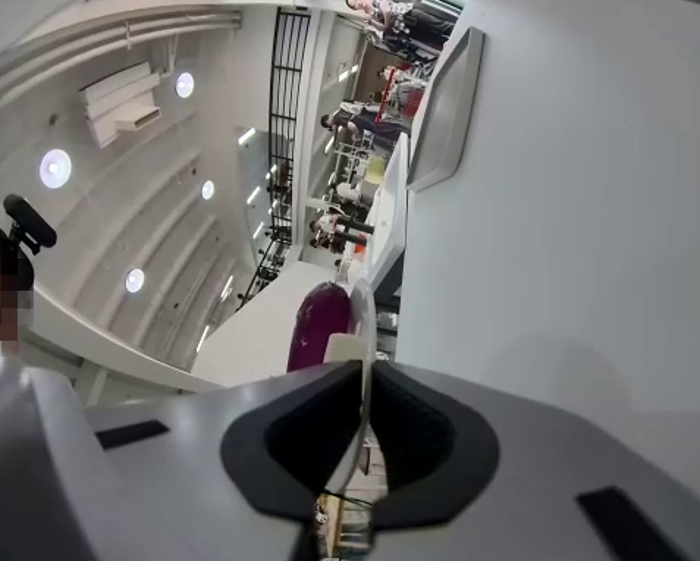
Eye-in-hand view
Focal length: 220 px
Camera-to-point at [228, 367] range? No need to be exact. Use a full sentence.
The z-distance from the camera to the point at [228, 367] is 407 cm.

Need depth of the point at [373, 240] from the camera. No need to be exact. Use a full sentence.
In this image, the depth of the point at [373, 240] is roughly 96 cm.

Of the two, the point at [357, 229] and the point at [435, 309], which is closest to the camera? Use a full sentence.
Between the point at [357, 229] and the point at [435, 309], the one that comes first in depth is the point at [435, 309].

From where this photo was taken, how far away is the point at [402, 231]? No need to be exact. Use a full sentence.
In camera coordinates, the point at [402, 231] has a depth of 60 cm.

